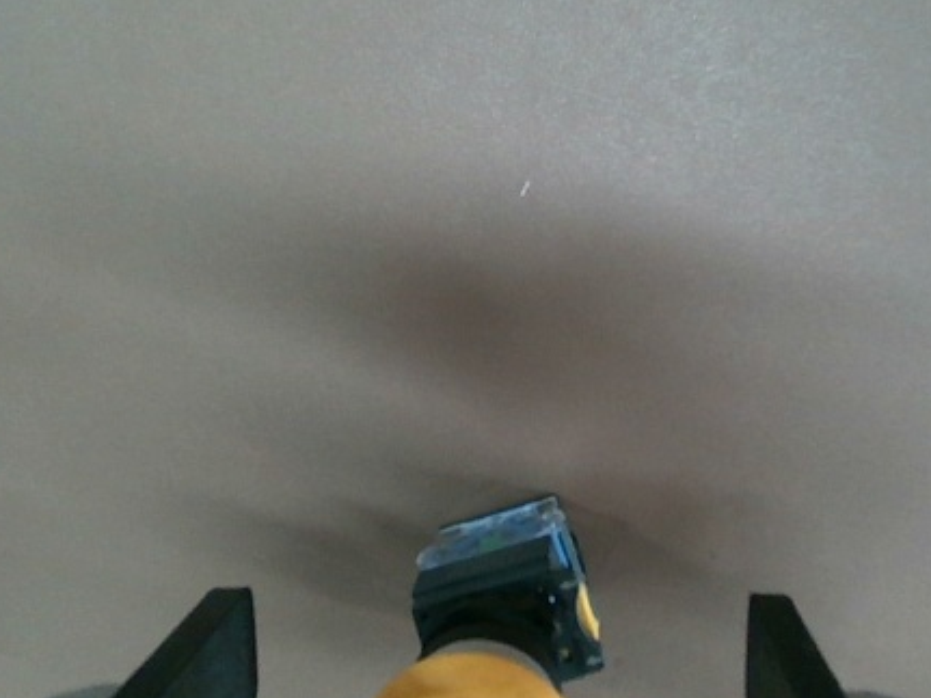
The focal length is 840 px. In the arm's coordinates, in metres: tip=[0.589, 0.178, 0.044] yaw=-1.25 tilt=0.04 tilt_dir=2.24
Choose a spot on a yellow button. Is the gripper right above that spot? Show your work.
Yellow button: at (484, 696)
Going straight down, the gripper lands at: (509, 614)
Error right in the picture ≈ -0.001 m
Error up in the picture ≈ -0.001 m
Picture right, in the arm's axes = (cos(yaw), sin(yaw)) = (cos(-1.25), sin(-1.25)) = (0.315, -0.949)
Picture up, in the arm's axes = (-sin(yaw), cos(yaw)) = (0.949, 0.315)
Move = error right × picture right + error up × picture up = -0.001 × (0.315, -0.949) + (-0.001) × (0.949, 0.315) = (-0.001, 0.001) m
Goal = tip + move = (0.589, 0.178) + (-0.001, 0.001) = (0.588, 0.179) m
Length of the move = √((-0.001)² + 0.001²) = 0.001 m
Lined up (within 0.02 m)? 0.001 < 0.02, so yes
